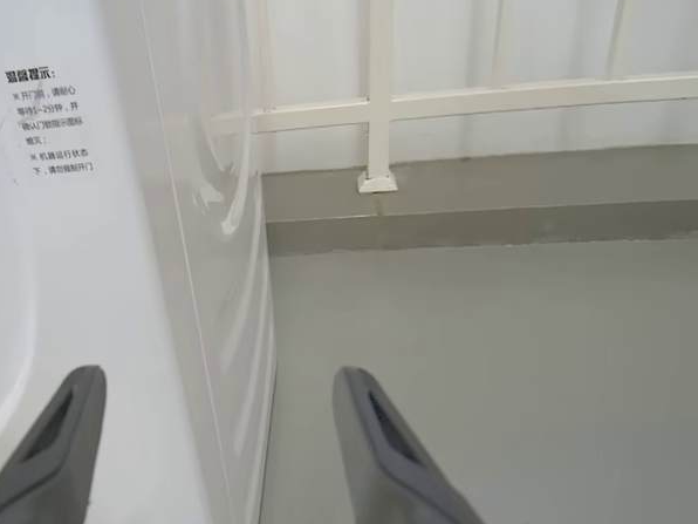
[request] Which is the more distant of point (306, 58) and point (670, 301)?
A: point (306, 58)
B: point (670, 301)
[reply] A
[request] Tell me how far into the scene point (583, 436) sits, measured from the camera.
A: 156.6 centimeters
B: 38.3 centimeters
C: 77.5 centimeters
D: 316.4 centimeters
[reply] C
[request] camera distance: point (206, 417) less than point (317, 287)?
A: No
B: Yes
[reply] B
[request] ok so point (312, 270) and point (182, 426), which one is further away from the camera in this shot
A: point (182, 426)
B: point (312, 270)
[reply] B
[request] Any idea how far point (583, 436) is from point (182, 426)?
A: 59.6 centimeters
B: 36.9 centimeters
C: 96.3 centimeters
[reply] A
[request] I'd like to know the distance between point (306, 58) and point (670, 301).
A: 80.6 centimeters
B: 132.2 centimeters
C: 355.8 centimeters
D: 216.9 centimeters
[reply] A
